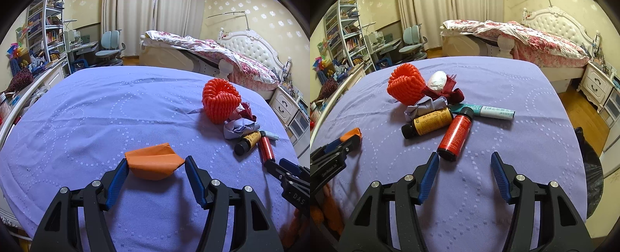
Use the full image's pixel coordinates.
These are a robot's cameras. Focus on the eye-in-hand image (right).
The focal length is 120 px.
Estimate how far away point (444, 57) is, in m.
0.347
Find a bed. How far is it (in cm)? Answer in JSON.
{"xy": [533, 40], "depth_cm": 51.0}
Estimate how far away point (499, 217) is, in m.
0.086
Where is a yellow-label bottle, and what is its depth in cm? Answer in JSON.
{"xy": [432, 122], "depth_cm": 14.7}
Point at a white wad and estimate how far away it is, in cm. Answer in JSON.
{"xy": [437, 80], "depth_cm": 18.1}
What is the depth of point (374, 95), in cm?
24.7
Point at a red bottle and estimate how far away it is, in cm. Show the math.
Location: (457, 132)
Endpoints: (447, 128), (466, 138)
Apparent span = √((466 − 447)² + (138 − 128)²) = 21 px
True span ≈ 2.5 cm
Depth = focal length × true span / apparent span = 120 × 2.5 / 21 = 14.3 cm
